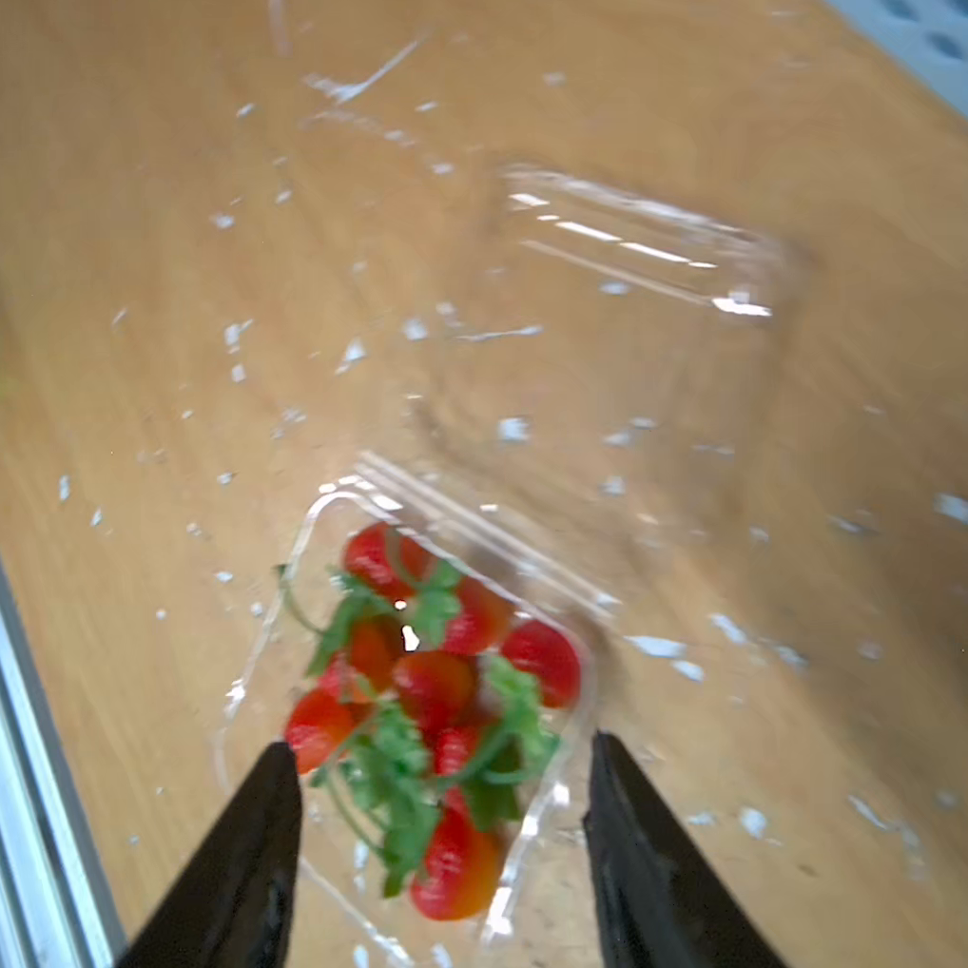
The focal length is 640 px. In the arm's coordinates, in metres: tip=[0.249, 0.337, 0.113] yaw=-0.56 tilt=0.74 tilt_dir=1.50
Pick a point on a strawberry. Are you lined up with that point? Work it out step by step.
Strawberry: pixel (538, 646)
Where the gripper would land if lowered straight down: (557, 658)
Gap right in the image ≈ -0.005 m
Gap up in the image ≈ 0.003 m
Image right, in the arm's axes = (cos(yaw), sin(yaw)) = (cos(-0.56), sin(-0.56)) = (0.847, -0.531)
Image up, in the arm's axes = (-sin(yaw), cos(yaw)) = (0.531, 0.847)
Move = gap right × image right + gap up × image up = -0.005 × (0.847, -0.531) + 0.003 × (0.531, 0.847) = (-0.003, 0.005) m
New position = tip + move = (0.249, 0.337) + (-0.003, 0.005) = (0.246, 0.342) m
Distance to move = √((-0.003)² + 0.005²) = 0.006 m
Lined up (within 0.02 m)? 0.006 < 0.02, so yes
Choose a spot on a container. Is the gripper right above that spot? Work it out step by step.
Container: pixel (557, 455)
Where the gripper would land if lowered straight down: (557, 658)
Gap right in the image ≈ 0.000 m
Gap up in the image ≈ 0.056 m
Image right, in the arm's axes = (cos(yaw), sin(yaw)) = (cos(-0.56), sin(-0.56)) = (0.847, -0.531)
Image up, in the arm's axes = (-sin(yaw), cos(yaw)) = (0.531, 0.847)
Move = gap right × image right + gap up × image up = 0.000 × (0.847, -0.531) + 0.056 × (0.531, 0.847) = (0.030, 0.047) m
New position = tip + move = (0.249, 0.337) + (0.030, 0.047) = (0.279, 0.384) m
Distance to move = √(0.030² + 0.047²) = 0.056 m
Lined up (within 0.02 m)? 0.056 ≥ 0.02, so no
